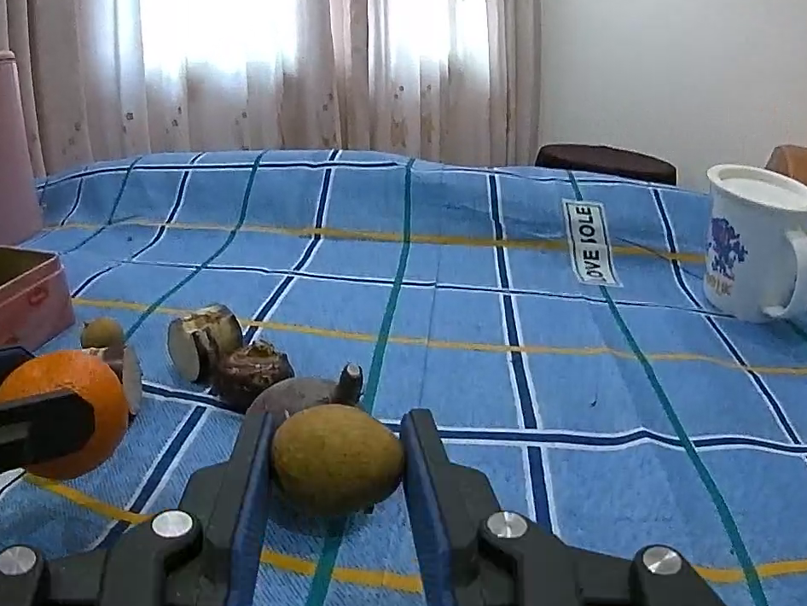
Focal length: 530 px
For a two-finger grasp, how wide is the brown-green fruit at x=334, y=457?
a) 0.003m
b) 0.013m
c) 0.027m
d) 0.006m
c
Determine whether the white mug at x=761, y=253 or the brown-green fruit at x=334, y=457 is closer to the camera.
a) the white mug
b) the brown-green fruit
b
